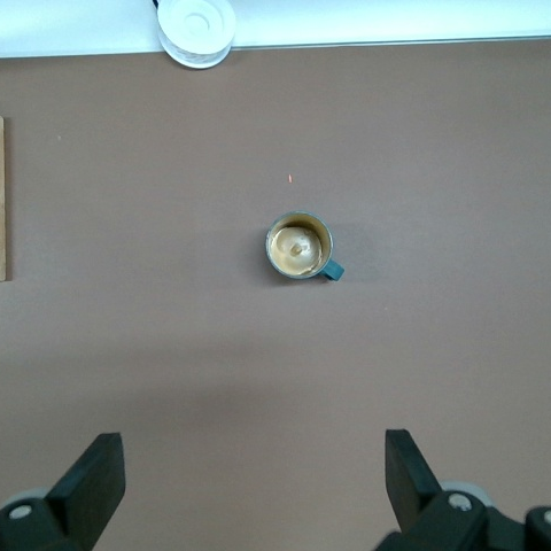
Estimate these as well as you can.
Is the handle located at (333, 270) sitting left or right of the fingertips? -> right
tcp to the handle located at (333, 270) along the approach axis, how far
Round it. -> 43 cm
